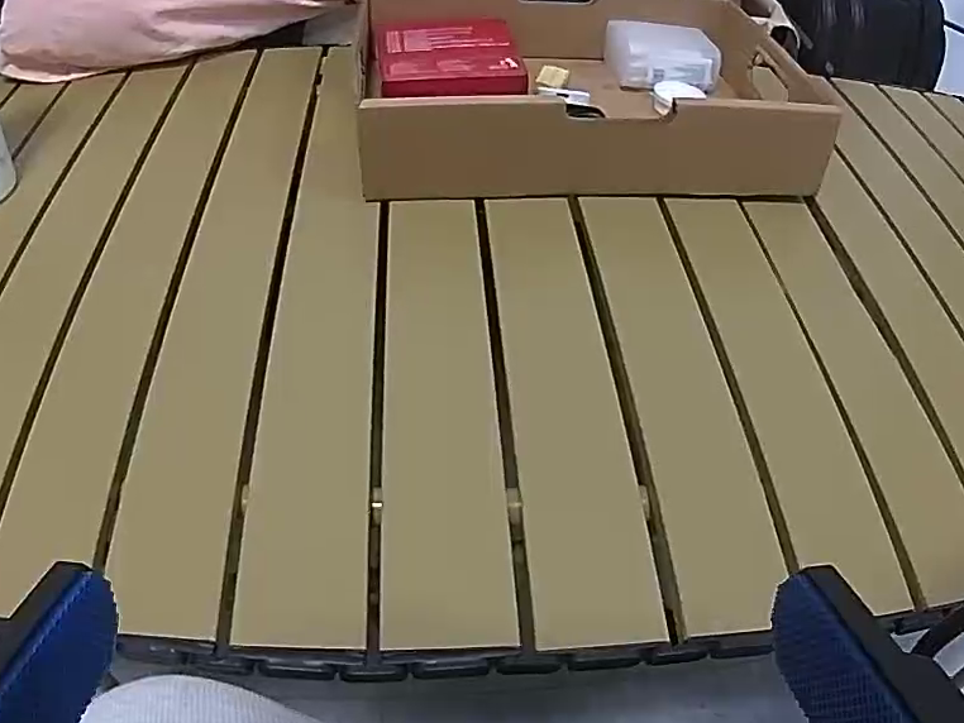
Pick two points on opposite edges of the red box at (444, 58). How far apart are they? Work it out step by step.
Physical span ≈ 10.0 cm
Endpoints: (375, 60), (518, 56)
Span in pixels = √((518 − 375)² + (60 − 56)²) = 143 px
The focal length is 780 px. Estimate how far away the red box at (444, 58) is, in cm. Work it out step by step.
Distance = focal length × physical span ÷ span in pixels = 780 × 10.0 ÷ 143 = 54.5 cm
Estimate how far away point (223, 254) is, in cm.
42.4
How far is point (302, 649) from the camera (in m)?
0.267
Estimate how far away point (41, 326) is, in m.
0.383
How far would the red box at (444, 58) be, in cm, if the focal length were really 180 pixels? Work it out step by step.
Distance = focal length × physical span ÷ span in pixels = 180 × 10.0 ÷ 143 = 12.6 cm
